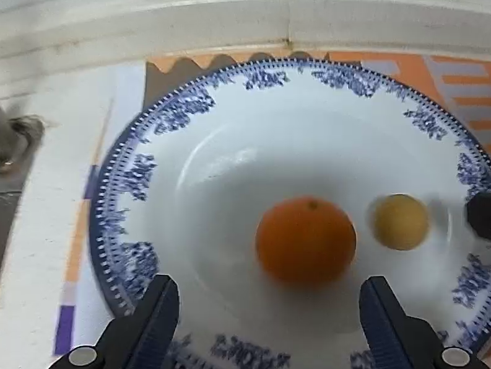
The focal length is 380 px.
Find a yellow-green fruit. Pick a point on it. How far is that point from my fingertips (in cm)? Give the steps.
Where the fingertips would meet: at (267, 285), depth ≈ 13.1 cm
Yellow-green fruit: at (402, 222), depth ≈ 16.5 cm
Forward = object depth - fingertip depth = 16.5 - 13.1 = 3.4 cm
Right of the fingertips ≈ 6.1 cm
Down from the fingertips ≈ -1.8 cm
Total distance = sqrt(forward^2 + right^2 + down^2) = sqrt(3.4^2 + 6.1^2 + (-1.8)^2) = 7.2 cm
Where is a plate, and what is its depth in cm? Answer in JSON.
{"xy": [250, 136], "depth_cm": 21.5}
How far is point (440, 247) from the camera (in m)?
0.17
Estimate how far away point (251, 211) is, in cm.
18.4
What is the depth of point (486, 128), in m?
0.23
